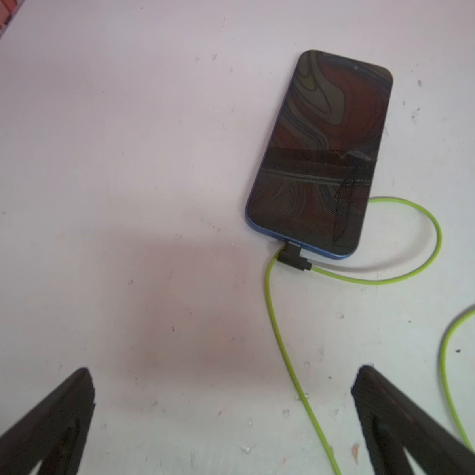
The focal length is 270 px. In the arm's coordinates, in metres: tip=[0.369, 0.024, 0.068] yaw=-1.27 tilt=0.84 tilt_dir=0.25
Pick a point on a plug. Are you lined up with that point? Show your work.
Plug: at (293, 257)
Going straight down, the gripper lands at: (215, 369)
Offset right in the image ≈ 0.047 m
Offset up in the image ≈ 0.059 m
Image right, in the arm's axes = (cos(yaw), sin(yaw)) = (cos(-1.27), sin(-1.27)) = (0.296, -0.955)
Image up, in the arm's axes = (-sin(yaw), cos(yaw)) = (0.955, 0.296)
Move = offset right × image right + offset up × image up = 0.047 × (0.296, -0.955) + 0.059 × (0.955, 0.296) = (0.070, -0.027) m
Goal = tip + move = (0.369, 0.024) + (0.070, -0.027) = (0.439, -0.003) m
Distance to move = √(0.070² + (-0.027)²) = 0.075 m
Lined up (within 0.02 m)? 0.075 ≥ 0.02, so no
